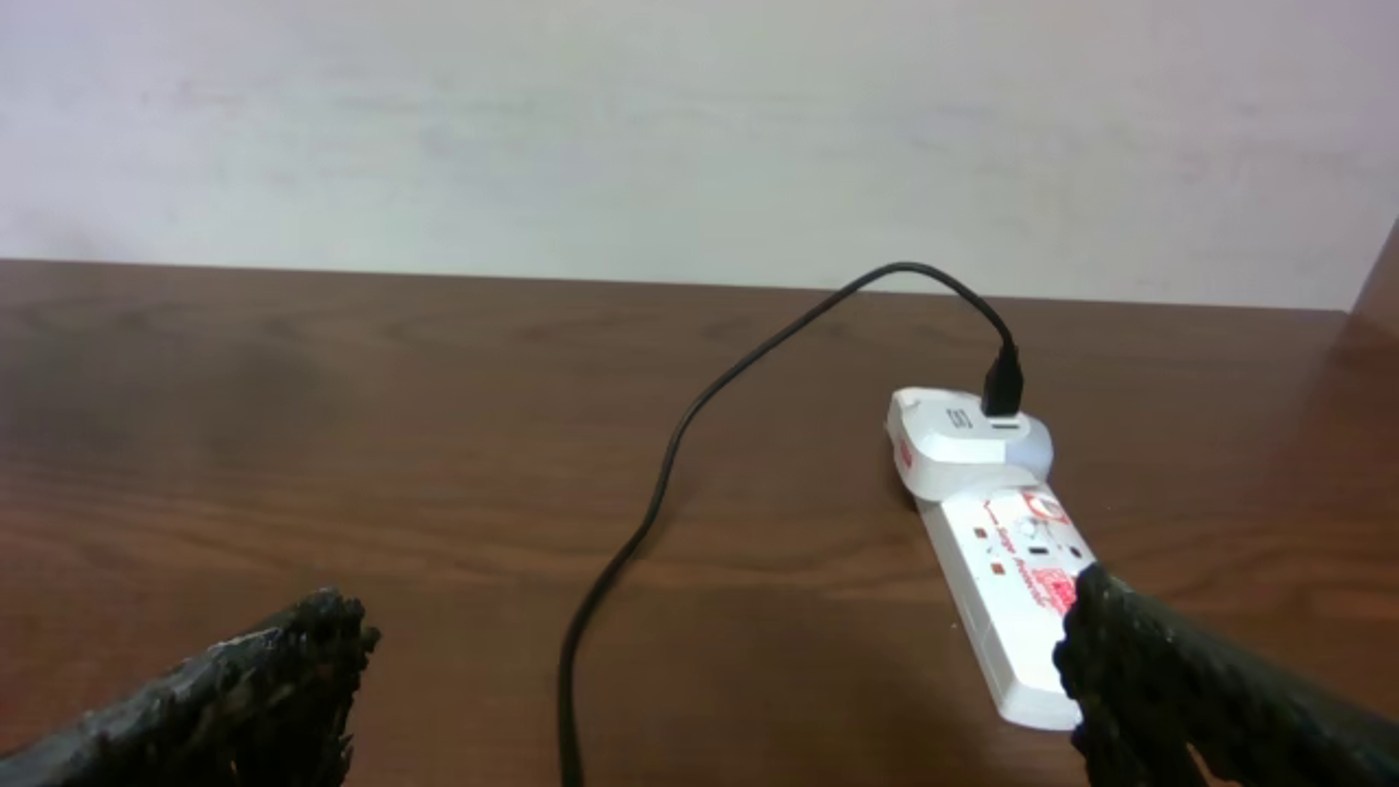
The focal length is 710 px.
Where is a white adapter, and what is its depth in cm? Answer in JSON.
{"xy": [973, 460], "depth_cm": 32.9}
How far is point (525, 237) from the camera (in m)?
0.604
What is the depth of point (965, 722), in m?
0.265
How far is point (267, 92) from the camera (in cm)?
54.8
